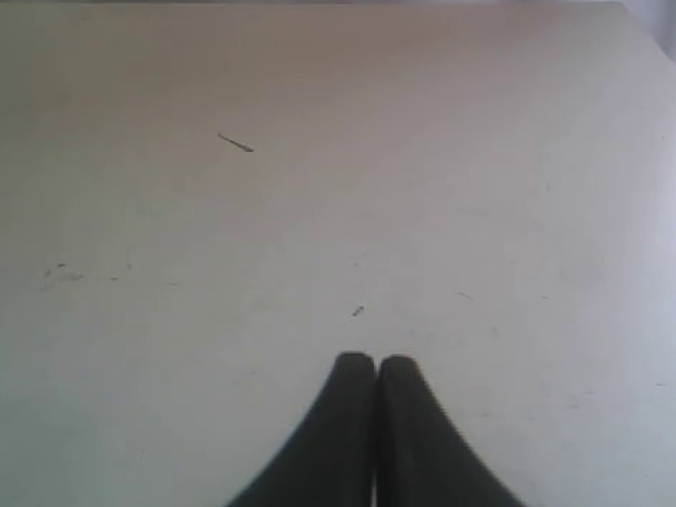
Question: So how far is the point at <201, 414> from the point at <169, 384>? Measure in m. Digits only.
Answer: 0.023

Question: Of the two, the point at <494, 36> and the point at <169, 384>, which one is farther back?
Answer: point at <494, 36>

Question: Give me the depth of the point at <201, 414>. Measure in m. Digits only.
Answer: 0.297

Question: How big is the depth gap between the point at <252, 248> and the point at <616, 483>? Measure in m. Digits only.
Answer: 0.118

